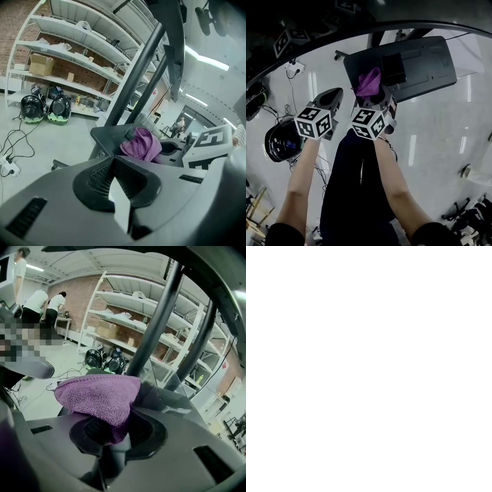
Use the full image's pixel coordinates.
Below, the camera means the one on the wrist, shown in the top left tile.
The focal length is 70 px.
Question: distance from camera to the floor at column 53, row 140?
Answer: roughly 60.1 cm

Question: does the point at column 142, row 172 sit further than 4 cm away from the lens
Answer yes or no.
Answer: yes

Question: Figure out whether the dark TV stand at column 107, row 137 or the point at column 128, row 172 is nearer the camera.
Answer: the point at column 128, row 172

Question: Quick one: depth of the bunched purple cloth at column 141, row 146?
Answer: roughly 16.0 cm

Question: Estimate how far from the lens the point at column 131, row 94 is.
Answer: roughly 26.4 cm

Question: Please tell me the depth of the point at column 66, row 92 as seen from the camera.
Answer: roughly 127.4 cm

